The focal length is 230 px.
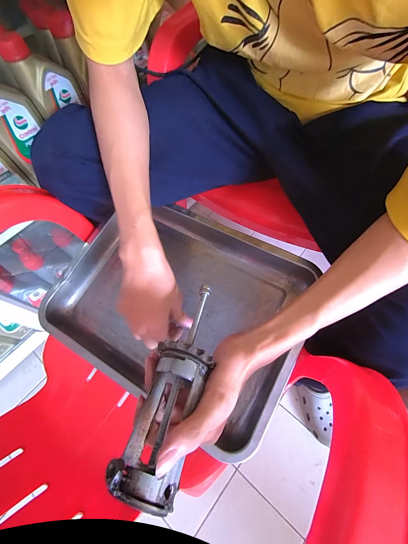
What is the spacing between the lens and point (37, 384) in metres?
0.755

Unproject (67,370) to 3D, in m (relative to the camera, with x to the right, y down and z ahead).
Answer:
(-0.231, 0.167, 0.390)

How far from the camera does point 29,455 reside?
0.997 feet

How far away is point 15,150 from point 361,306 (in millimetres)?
612

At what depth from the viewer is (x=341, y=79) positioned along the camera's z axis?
0.337m

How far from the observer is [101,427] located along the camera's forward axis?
35.7 cm

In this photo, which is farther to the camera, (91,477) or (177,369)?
(91,477)

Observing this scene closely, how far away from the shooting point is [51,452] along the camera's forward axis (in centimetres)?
31.7

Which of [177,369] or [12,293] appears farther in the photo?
[12,293]

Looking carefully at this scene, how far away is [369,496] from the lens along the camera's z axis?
0.148 meters

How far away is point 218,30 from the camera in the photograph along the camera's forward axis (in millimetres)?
264

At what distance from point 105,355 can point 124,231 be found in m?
0.225

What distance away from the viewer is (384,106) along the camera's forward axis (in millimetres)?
336

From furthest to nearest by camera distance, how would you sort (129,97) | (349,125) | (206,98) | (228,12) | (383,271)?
(206,98)
(349,125)
(129,97)
(228,12)
(383,271)

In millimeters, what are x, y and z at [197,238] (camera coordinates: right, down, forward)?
(-13, -63, 431)

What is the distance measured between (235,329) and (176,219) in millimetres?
227

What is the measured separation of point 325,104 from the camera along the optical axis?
1.149ft

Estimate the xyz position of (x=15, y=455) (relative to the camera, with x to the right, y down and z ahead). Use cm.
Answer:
(-24.2, 23.6, 29.6)

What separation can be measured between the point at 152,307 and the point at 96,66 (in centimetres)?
29.0

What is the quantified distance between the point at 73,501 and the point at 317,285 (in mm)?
388

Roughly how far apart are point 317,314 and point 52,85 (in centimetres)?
58.2

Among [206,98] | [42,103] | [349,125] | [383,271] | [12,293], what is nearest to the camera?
[383,271]

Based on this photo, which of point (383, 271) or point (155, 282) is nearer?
point (383, 271)
